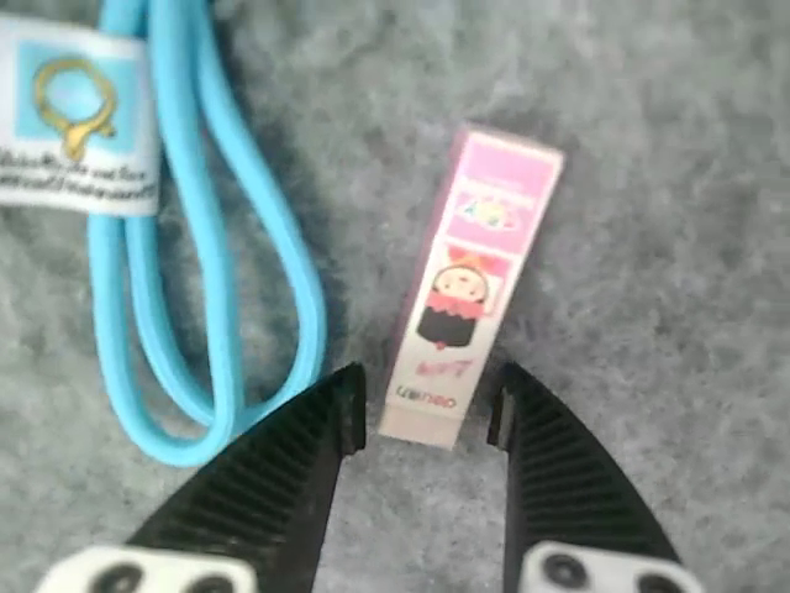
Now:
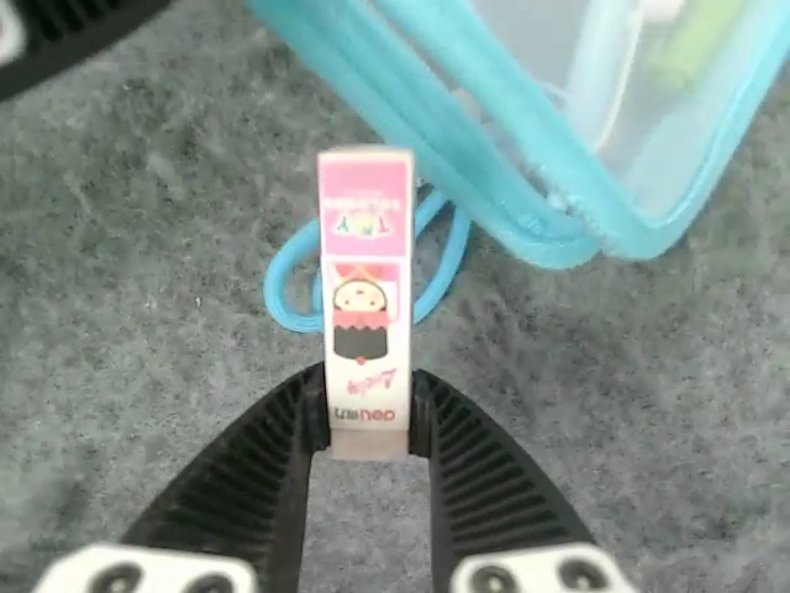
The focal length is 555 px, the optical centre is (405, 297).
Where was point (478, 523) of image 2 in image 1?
on the gripper
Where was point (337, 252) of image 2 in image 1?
moved
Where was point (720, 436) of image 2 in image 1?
hidden
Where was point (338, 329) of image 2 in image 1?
moved
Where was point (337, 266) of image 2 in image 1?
moved
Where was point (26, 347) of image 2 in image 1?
out of view
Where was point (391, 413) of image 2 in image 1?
moved
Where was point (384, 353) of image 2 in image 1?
moved
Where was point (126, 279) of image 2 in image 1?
out of view
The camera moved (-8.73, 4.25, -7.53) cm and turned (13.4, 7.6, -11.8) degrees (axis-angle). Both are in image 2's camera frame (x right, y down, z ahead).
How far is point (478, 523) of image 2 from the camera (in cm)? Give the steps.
Match in image 1: it moves with the camera, so can't triangulate
Depth ≈ 9.0 cm
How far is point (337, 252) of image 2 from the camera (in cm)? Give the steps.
Match in image 1: it moved, so can't triangulate
Depth ≈ 11.0 cm
